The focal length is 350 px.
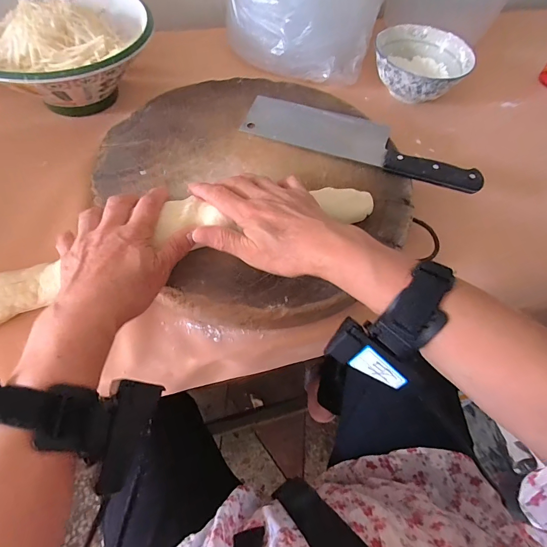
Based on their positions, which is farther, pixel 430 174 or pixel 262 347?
pixel 430 174

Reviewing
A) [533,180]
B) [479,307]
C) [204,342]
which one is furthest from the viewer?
[533,180]

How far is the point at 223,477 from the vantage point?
0.475 metres

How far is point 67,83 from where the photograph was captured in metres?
0.391

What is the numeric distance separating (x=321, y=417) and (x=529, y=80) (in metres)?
0.812

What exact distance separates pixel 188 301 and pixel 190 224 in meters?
0.071

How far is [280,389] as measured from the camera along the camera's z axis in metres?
1.013

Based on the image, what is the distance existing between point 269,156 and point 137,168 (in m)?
0.152

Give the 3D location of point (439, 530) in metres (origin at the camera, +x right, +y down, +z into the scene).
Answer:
(0.132, 0.203, 0.279)

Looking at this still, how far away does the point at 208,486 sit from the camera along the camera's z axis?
0.450 metres

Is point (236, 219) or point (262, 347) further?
point (262, 347)

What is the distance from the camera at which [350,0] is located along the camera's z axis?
1.674ft

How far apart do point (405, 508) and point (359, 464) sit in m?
0.087

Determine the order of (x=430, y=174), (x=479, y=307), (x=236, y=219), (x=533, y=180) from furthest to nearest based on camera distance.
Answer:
1. (x=533, y=180)
2. (x=430, y=174)
3. (x=236, y=219)
4. (x=479, y=307)

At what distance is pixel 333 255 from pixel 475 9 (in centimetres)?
60.5

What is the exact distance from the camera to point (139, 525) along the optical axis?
0.371m

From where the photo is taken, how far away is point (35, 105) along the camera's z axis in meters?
0.478

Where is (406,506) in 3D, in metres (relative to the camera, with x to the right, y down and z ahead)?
(0.123, 0.216, 0.326)

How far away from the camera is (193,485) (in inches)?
17.09

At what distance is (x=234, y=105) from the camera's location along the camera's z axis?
46.6cm

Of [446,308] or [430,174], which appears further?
[430,174]

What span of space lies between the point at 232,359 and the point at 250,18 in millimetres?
500

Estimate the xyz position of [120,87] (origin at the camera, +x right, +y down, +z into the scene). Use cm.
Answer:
(-22.7, -27.5, 52.1)
